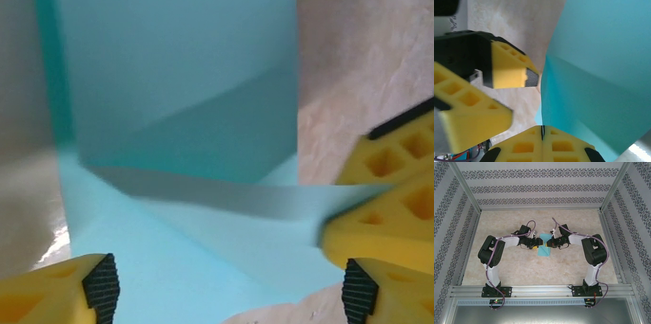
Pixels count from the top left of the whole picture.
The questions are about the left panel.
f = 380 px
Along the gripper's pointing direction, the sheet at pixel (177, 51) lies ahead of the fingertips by 0.050 m.
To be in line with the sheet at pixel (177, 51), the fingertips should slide 0.017 m to the left.
